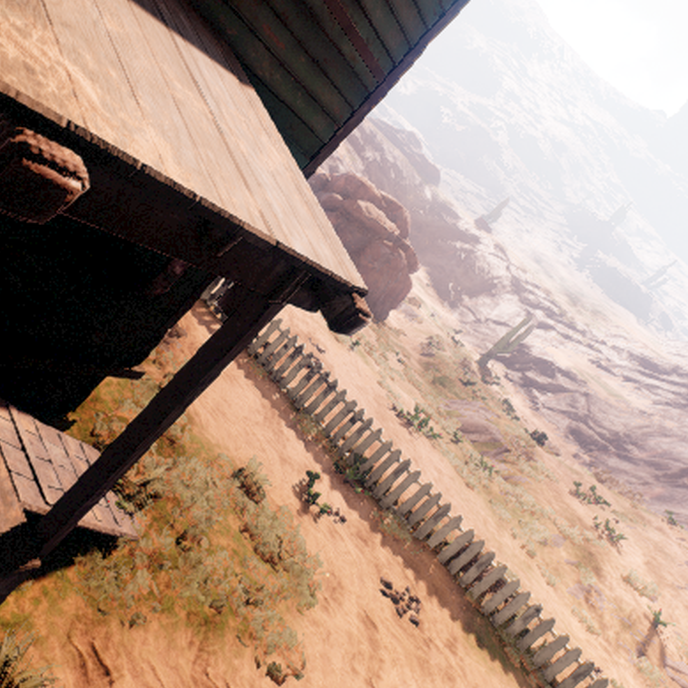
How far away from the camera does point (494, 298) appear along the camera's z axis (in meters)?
56.1

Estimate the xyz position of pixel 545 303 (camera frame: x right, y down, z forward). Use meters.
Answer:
(19.24, -4.44, 57.95)

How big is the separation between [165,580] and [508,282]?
184 feet

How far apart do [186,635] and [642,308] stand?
88.0 meters

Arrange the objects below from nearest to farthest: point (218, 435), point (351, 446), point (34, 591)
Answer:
point (34, 591), point (218, 435), point (351, 446)

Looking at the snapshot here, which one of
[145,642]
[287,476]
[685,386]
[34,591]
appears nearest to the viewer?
[34,591]

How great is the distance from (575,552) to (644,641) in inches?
88.5

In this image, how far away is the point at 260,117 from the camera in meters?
3.25

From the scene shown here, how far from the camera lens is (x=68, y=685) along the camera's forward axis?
4.29m

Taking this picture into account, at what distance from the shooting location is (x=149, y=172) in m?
1.45

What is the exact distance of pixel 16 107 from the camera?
42.8 inches

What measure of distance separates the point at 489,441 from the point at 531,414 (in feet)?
69.9

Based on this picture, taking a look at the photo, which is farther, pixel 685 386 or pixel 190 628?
pixel 685 386

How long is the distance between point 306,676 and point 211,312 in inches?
303

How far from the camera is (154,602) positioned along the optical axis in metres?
5.42

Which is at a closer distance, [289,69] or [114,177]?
[114,177]

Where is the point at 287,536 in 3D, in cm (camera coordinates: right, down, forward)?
(-81, 250, 792)

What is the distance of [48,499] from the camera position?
4.23 m

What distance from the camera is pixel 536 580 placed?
14883 mm

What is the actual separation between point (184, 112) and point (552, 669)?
11089 millimetres

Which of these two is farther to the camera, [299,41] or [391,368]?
[391,368]

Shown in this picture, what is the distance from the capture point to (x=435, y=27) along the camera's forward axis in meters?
5.15

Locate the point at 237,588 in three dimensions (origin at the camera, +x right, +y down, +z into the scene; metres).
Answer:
(-1.19, 2.58, 6.43)
